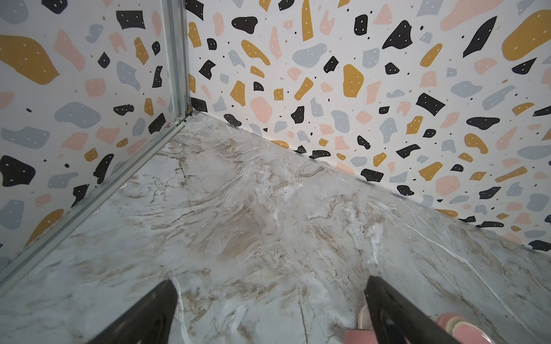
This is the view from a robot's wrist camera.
[request] What distance is there between the spot at pixel [305, 325] and the spot at pixel [383, 218] in centimeters?
[reply] Approximately 28.5 centimetres.
[request] What distance is there between the spot at pixel [270, 125] and the spot at pixel [53, 329] in centimeters?
[reply] Approximately 46.7 centimetres.
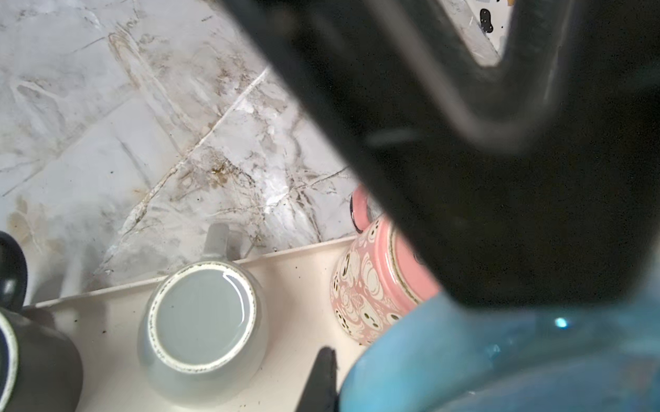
[request] What distance is there between the spot at pixel [138, 382] and the spot at pixel [319, 381] in centimeters?
[reply] Approximately 23.7 centimetres.
[request] What distance is there between the spot at pixel [110, 307] and the spot at pixel [364, 238] in centimeters?
[reply] Approximately 19.1 centimetres.
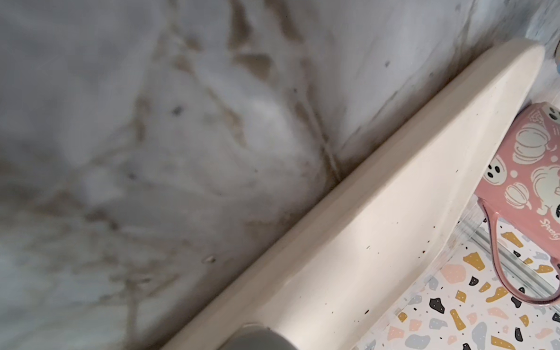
[request] What distance is there between the spot at pixel [171, 235] and the spot at pixel [352, 38] in centimeters?
[reply] Approximately 5.7 centimetres.
[request] What distance is there between the spot at pixel [13, 240] and the spot at pixel [353, 133] in centimeters?
[reply] Approximately 7.7 centimetres.
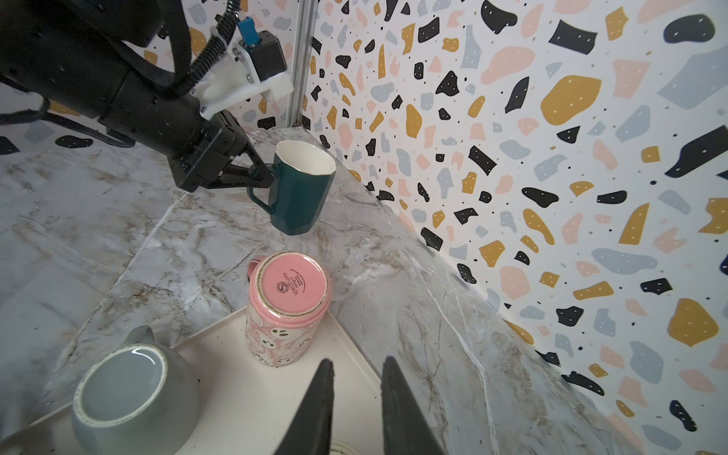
[request] What distance is there between the spot at pixel [391, 171] and the spot at pixel [270, 356] in centimeters?
[reply] Approximately 44.6 centimetres.
[request] What distance is there between the spot at pixel [269, 343] and the spot at pixel [268, 74] in centimeters?
[reply] Approximately 25.0 centimetres.
